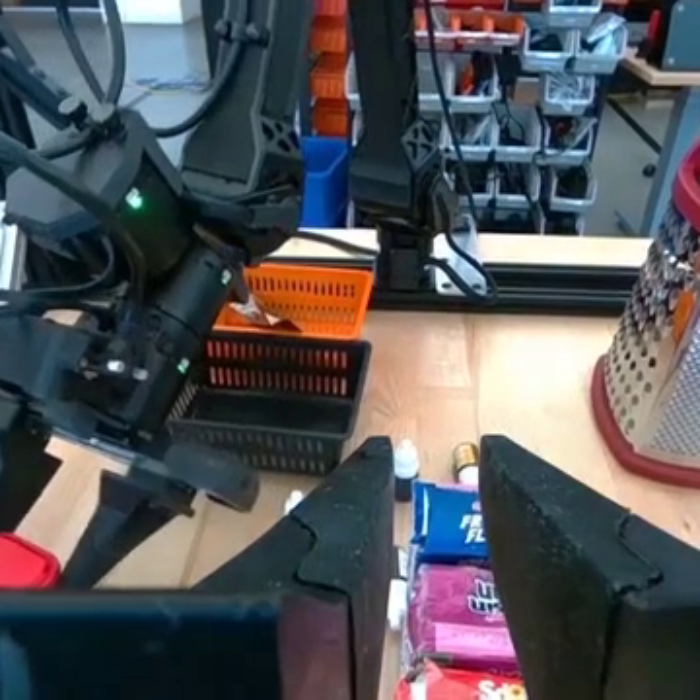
Q1. What planar move lines the claw up with the pink carton at (457, 629), no forward motion, in millimeters?
A1. About 21 mm to the right and 121 mm down.

Q2. Which way and how far, horizontally and vertically, to line the fingers up with the blue carton at (450, 535), in millimeters?
A2. Approximately 22 mm to the right and 106 mm down.

Q3. Does the end effector need a leftward or rightward shift to align with the black basket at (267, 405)?
A3. Left!

Q4. Along the gripper's pointing direction, would the pink carton at (457, 629) lie beyond a 39 mm advance? Answer yes or no.
A4. Yes.

